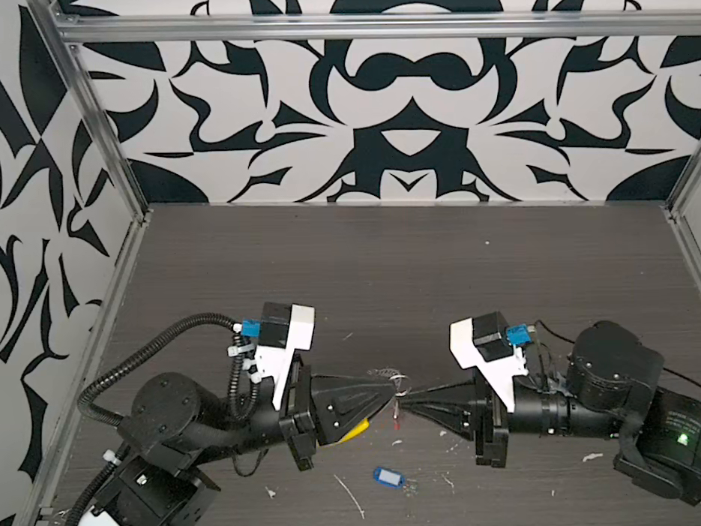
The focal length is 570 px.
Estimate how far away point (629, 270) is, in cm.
112.1
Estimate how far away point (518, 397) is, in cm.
51.4
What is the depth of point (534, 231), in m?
1.226
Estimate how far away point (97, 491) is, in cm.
50.3
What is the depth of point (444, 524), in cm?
82.7
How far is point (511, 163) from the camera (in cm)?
120.4
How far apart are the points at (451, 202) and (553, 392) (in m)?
0.790
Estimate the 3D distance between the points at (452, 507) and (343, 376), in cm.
42.8
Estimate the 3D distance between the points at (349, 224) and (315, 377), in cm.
72.4
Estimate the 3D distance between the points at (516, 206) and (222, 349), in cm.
90.3
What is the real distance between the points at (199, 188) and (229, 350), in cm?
83.1
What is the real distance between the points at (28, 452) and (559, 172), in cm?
111.0
